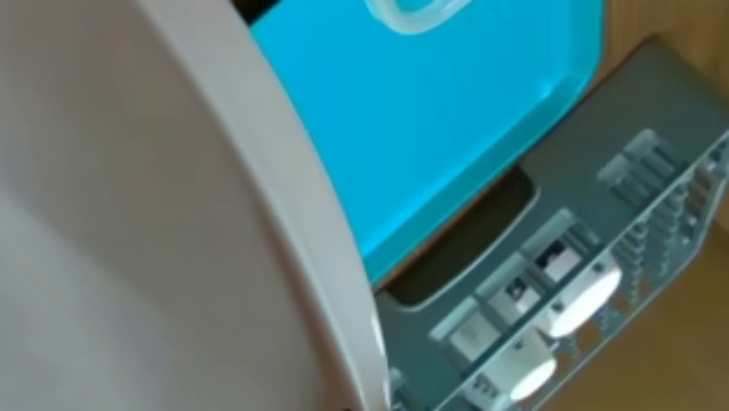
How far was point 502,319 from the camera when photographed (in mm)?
607

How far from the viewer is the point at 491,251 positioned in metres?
0.62

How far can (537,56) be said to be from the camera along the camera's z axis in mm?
506

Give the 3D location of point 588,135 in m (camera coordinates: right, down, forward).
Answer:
(0.188, -0.058, 0.623)

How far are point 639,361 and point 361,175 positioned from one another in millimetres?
854

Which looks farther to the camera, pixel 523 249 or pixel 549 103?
pixel 523 249

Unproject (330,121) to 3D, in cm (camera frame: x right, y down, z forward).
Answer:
(-1.7, -4.4, 39.9)

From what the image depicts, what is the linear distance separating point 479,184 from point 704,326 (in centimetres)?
75.3

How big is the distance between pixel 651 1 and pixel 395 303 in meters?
0.31

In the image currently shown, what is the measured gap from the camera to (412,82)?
1.391 ft

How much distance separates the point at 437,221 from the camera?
22.19 inches

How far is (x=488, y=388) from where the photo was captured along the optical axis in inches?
28.64

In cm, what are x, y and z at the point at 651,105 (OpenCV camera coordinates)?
(23.9, -8.3, 61.7)

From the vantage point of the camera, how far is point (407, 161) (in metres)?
0.49

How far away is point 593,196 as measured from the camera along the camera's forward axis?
2.009 ft

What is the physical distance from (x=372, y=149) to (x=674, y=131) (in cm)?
29.7

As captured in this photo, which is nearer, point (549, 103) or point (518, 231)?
point (549, 103)

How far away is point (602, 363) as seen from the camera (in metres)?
1.17

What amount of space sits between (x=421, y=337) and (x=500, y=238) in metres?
0.10

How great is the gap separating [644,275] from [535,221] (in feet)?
1.40
